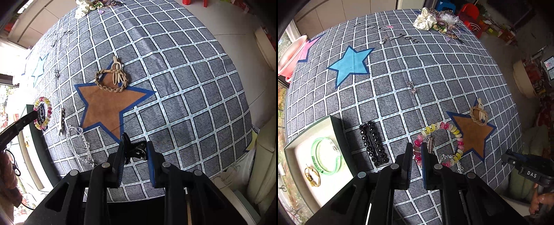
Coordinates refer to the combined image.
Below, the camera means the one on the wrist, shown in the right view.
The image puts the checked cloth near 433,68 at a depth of 23 cm.
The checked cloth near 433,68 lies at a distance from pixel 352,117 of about 21 cm.
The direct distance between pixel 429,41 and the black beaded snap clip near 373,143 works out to 30 cm.
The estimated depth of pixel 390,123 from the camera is 19 cm.
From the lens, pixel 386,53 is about 22 cm away.
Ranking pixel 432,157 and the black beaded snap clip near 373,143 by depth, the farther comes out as the black beaded snap clip near 373,143.
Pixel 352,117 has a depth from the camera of 18 cm.
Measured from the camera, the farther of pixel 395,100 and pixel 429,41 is pixel 429,41.
